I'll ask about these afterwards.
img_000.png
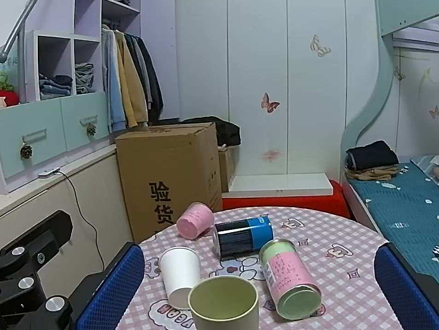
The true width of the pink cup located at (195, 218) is 4 in.
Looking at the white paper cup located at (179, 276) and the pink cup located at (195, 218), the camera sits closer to the white paper cup.
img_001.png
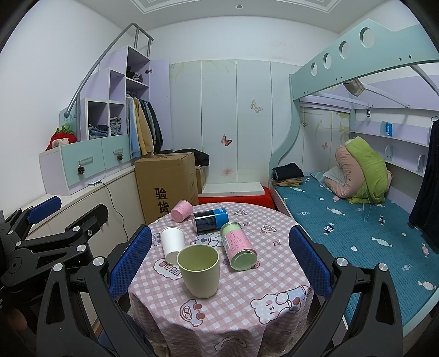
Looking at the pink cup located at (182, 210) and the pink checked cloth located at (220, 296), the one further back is the pink cup.
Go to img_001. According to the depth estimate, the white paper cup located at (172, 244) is 16 in from the camera.
